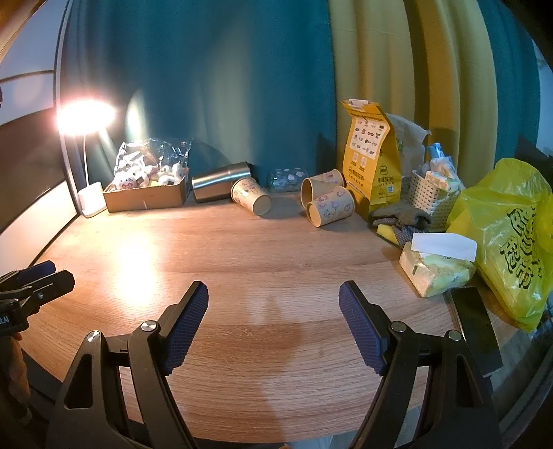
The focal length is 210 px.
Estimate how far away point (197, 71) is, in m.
0.425
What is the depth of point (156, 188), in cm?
47.5
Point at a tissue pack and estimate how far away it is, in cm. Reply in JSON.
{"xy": [436, 269], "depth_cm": 23.7}
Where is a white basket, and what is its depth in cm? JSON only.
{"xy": [432, 200], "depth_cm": 34.3}
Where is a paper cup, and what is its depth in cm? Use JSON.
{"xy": [251, 196], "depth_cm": 45.3}
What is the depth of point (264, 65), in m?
0.434
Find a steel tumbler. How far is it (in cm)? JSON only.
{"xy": [221, 187], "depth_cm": 51.6}
